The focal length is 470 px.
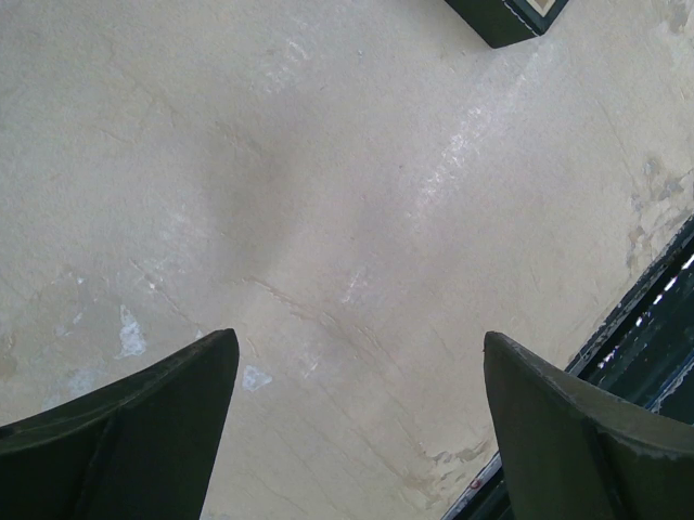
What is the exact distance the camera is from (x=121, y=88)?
0.743 ft

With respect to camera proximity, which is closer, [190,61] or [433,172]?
[190,61]

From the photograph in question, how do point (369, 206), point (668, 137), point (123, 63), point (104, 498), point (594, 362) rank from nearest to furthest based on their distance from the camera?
point (104, 498) < point (123, 63) < point (369, 206) < point (668, 137) < point (594, 362)

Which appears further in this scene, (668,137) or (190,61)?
(668,137)

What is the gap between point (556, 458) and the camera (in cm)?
8.4

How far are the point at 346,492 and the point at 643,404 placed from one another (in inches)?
9.09

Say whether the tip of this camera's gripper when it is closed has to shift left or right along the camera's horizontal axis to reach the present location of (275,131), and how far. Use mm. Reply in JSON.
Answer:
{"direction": "left", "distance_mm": 40}

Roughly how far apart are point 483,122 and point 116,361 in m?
0.242

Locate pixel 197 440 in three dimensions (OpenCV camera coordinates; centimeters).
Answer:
(-3.7, 4.5, 11.8)

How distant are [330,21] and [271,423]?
0.752 ft

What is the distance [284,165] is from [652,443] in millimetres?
216

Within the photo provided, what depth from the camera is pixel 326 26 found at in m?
0.233

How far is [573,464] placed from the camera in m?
0.076

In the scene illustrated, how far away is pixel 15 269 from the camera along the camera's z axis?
241 millimetres

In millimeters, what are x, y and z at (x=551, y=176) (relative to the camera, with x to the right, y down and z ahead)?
(125, -51, 276)

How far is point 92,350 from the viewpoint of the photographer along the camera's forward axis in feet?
0.849

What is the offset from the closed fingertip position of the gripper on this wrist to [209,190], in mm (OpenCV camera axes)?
(-74, -61, 97)

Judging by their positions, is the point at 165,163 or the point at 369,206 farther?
the point at 369,206

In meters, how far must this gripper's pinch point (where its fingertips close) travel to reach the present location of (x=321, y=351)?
0.139

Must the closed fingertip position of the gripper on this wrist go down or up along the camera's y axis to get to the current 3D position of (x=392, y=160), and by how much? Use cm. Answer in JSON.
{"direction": "up", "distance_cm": 8.0}

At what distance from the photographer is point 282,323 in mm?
273

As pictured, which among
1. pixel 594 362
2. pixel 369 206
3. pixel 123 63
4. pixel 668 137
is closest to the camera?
pixel 123 63

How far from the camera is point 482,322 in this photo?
296 mm

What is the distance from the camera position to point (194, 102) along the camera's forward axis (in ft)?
0.765

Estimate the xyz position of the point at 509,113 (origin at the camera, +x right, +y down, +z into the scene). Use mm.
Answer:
(93, -84, 261)

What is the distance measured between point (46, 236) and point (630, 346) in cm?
36.8

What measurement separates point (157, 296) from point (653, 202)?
0.311 m
